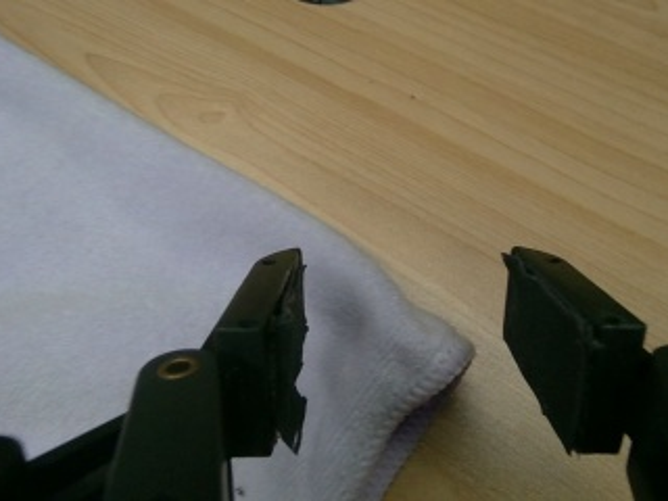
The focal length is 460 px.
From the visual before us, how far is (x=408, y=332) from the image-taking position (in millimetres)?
102

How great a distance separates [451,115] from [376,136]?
0.103 feet

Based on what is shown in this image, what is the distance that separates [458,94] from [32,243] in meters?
0.156

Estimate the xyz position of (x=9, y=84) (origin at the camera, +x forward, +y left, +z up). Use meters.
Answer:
(0.177, 0.120, 0.062)

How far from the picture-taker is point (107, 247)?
0.140 meters

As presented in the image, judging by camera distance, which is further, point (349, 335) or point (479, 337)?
point (479, 337)

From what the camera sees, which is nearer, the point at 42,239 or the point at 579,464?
the point at 579,464

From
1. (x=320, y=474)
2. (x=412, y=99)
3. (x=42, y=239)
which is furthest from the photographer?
(x=412, y=99)

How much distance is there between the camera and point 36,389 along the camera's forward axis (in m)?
0.111

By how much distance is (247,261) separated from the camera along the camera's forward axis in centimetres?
13.2

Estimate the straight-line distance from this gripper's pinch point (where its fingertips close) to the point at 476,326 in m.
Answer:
0.041

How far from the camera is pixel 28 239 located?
143 mm

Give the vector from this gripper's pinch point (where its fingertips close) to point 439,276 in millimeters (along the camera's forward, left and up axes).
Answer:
(33, -17, -2)

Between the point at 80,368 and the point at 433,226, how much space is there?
0.357 ft

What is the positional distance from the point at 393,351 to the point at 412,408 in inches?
0.50

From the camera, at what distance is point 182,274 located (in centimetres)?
13.3

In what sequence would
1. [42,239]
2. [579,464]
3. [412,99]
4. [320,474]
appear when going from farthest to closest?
1. [412,99]
2. [42,239]
3. [579,464]
4. [320,474]

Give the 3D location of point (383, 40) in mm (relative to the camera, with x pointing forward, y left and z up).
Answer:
(191, -21, 89)

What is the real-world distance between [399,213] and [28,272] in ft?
0.370

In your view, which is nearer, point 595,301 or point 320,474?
point 595,301

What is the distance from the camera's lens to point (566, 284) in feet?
0.254

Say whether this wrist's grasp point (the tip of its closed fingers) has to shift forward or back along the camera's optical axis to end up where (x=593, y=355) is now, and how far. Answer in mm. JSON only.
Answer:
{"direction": "back", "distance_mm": 46}

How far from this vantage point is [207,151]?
0.550 ft

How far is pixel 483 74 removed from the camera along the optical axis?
182 millimetres

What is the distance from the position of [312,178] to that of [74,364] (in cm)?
9.0

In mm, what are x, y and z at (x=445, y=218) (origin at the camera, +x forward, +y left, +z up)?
(154, -39, 11)

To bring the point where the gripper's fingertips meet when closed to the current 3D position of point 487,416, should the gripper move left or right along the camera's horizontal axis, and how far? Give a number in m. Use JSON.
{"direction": "right", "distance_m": 0.027}
